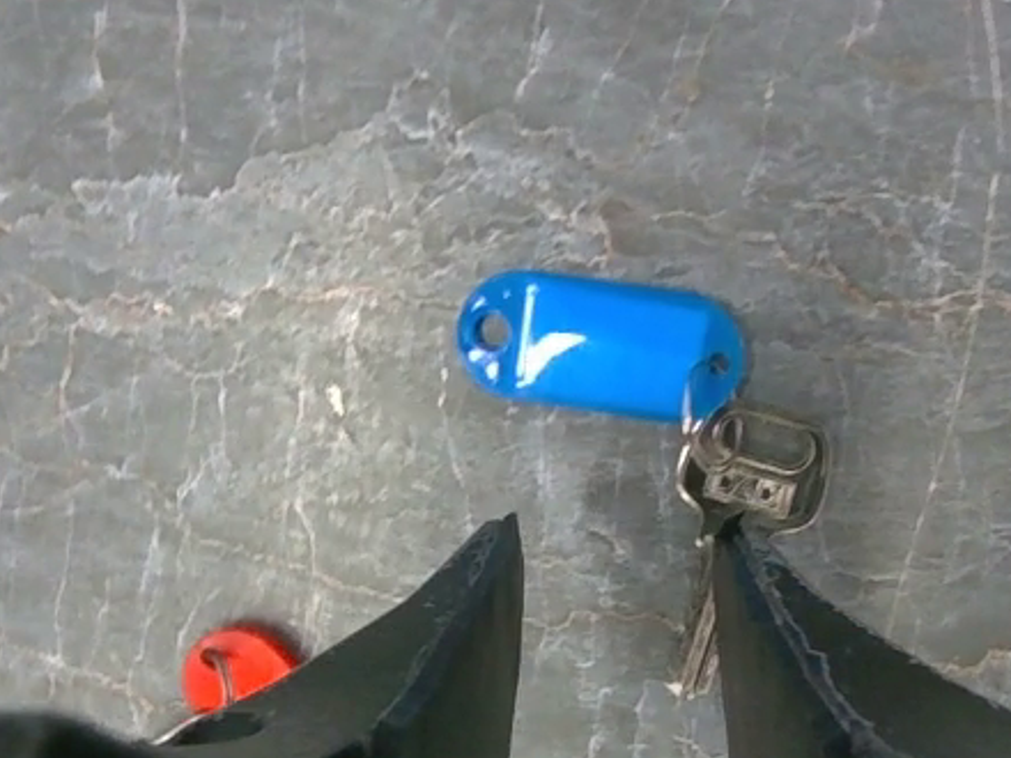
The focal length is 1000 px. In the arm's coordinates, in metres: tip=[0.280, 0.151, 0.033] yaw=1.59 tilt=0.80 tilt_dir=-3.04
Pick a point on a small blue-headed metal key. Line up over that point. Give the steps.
Small blue-headed metal key: pixel (628, 350)
Spot straight below the gripper: (630, 510)
Offset right in the image ≈ 0.001 m
Offset up in the image ≈ 0.028 m
Image right, in the arm's axes = (cos(yaw), sin(yaw)) = (cos(1.59), sin(1.59)) = (-0.019, 1.000)
Image up, in the arm's axes = (-sin(yaw), cos(yaw)) = (-1.000, -0.019)
Move = offset right * image right + offset up * image up = 0.001 * (-0.019, 1.000) + 0.028 * (-1.000, -0.019) = (-0.028, 0.000) m
New position = tip + move = (0.280, 0.151) + (-0.028, 0.000) = (0.252, 0.151) m
Length of the move = sqrt((-0.028)^2 + 0.000^2) = 0.028 m
Already lined up (within 0.02 m)? 0.028 >= 0.02, so no
